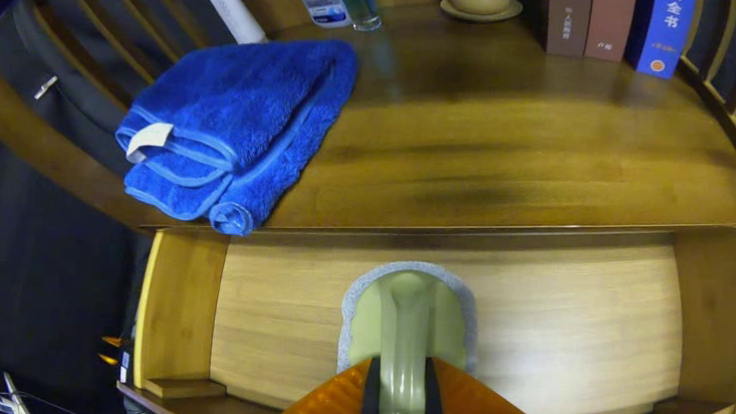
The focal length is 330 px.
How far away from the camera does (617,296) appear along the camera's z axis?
21.7 centimetres

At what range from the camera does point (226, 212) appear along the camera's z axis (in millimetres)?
190

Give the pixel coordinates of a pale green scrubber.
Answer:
(407, 309)

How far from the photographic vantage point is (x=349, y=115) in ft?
0.816

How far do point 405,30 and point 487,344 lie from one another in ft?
1.186

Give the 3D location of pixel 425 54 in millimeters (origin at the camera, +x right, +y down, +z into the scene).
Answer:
(48, -162, 270)

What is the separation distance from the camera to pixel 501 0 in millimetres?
241

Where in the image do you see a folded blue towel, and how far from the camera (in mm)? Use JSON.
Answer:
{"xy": [236, 124], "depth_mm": 197}

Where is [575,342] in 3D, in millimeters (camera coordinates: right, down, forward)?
(173, 129, 214)

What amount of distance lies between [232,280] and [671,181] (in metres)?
0.423

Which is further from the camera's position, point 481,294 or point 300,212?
point 481,294

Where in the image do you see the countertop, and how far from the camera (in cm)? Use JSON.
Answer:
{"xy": [517, 149], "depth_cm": 19.1}

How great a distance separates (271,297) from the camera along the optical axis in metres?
0.324

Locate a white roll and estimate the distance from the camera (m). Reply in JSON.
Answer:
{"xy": [234, 8], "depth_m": 0.297}

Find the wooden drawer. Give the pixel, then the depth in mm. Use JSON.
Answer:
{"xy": [557, 331], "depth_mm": 224}

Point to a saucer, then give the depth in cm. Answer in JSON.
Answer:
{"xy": [481, 17], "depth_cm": 26.4}

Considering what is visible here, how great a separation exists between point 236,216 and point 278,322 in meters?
0.173

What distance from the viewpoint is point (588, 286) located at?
231mm

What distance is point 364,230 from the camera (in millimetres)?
198

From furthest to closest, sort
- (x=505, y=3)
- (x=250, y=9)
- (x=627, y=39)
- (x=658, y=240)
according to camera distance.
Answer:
1. (x=250, y=9)
2. (x=505, y=3)
3. (x=658, y=240)
4. (x=627, y=39)

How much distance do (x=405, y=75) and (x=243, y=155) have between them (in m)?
0.155

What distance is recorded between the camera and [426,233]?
190mm

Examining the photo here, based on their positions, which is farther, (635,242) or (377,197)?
(635,242)
